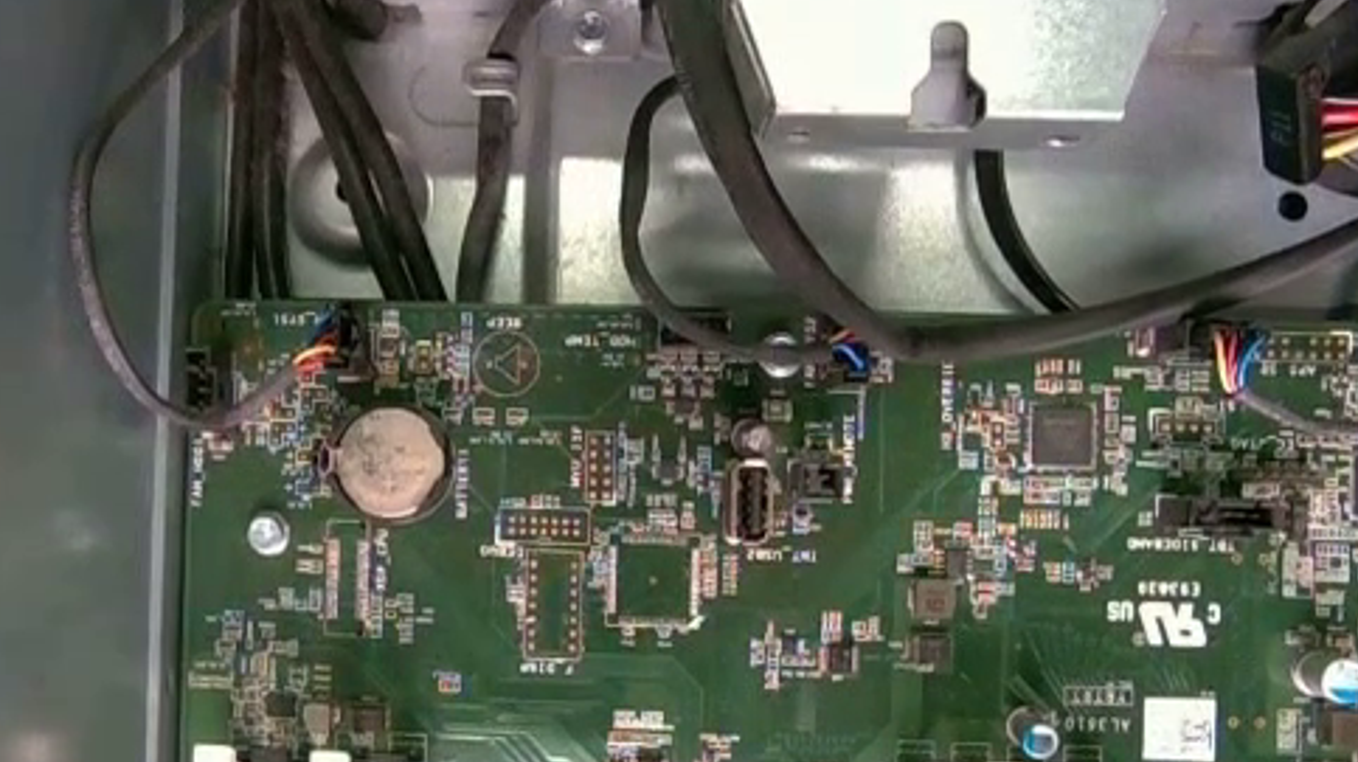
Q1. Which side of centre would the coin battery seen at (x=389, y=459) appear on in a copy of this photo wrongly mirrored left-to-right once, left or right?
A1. Right.

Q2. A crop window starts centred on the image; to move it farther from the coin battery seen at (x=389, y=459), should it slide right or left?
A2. Right.

